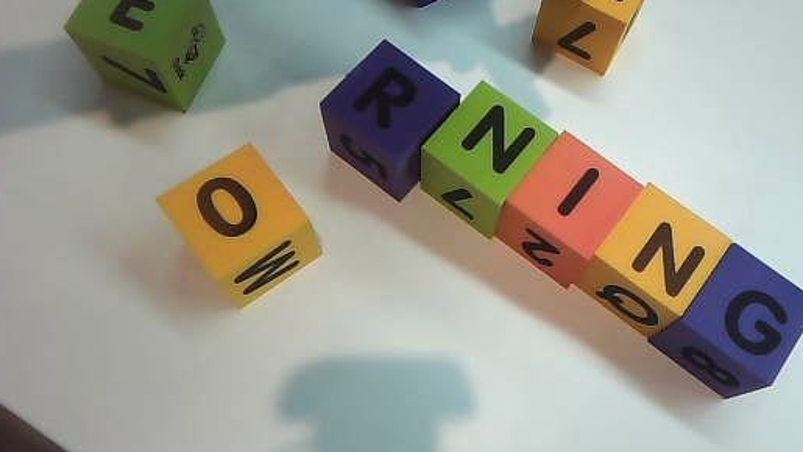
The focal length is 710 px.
> If this photo were mirrored horizontally, would the purple block @ (735, 339) appear to the left or right of the green block @ (142, 24)?
left
> Would a small pan to the right move the green block @ (142, 24) closer to the edge of the picture?
yes
> Which of the green block @ (142, 24) or the purple block @ (735, 339) has the larger y coordinate if y increases downward in the image?
the purple block
